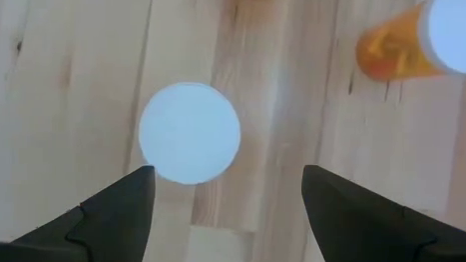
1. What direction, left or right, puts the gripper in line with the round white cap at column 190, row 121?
For the round white cap at column 190, row 121, it's left.
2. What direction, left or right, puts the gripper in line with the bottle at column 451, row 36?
For the bottle at column 451, row 36, it's right.
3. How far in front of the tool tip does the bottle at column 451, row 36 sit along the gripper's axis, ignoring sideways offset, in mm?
About 60 mm.
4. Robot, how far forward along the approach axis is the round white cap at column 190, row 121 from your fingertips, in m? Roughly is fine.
The round white cap at column 190, row 121 is 0.04 m ahead.
